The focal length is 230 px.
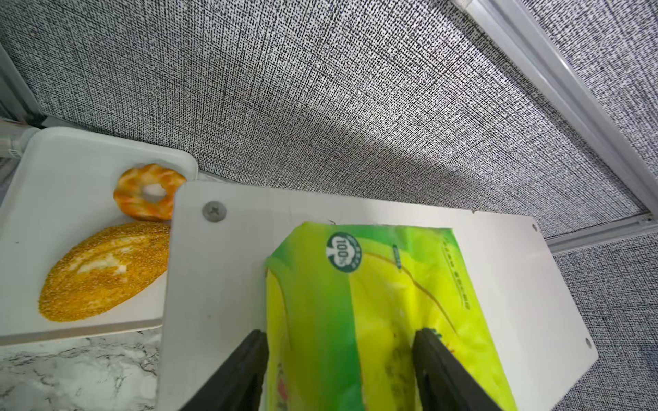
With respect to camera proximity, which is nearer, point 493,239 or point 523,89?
point 493,239

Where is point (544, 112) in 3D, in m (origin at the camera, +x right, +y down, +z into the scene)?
(0.341, -0.149, 0.377)

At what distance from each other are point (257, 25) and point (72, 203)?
14.76 inches

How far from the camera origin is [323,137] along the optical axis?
452 millimetres

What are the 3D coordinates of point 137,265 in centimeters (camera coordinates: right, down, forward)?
(-28.7, 7.7, 33.3)

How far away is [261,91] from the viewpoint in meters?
0.375

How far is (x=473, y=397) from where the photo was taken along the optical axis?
0.199 ft

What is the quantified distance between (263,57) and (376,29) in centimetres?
16.1

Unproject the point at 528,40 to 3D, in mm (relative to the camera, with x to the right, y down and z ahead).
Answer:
(213, -175, 253)

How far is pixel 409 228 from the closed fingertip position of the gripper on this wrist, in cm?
5.8

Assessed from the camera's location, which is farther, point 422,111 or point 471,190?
point 471,190

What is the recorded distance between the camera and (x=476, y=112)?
387 millimetres

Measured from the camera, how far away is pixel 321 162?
1.675 feet

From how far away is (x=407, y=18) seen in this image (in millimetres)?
281

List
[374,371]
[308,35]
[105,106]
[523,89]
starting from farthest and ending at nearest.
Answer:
1. [105,106]
2. [523,89]
3. [308,35]
4. [374,371]

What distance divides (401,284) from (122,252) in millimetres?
398

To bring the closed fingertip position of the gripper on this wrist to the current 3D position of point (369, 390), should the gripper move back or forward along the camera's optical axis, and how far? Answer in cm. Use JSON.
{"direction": "back", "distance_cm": 1.7}

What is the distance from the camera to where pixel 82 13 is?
293mm

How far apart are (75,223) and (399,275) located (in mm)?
488

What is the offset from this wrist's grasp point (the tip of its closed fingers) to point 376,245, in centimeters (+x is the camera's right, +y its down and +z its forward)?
(1.8, -3.6, 0.6)

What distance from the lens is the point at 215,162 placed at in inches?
19.81

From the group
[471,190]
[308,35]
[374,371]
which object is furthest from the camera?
[471,190]

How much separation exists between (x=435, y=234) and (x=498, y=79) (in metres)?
0.343

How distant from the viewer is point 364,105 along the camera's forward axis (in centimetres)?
38.8

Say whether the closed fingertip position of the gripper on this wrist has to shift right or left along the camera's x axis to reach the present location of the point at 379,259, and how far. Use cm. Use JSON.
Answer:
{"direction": "right", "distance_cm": 1.9}

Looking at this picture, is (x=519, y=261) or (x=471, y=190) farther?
(x=471, y=190)

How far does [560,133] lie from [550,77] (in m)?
0.178
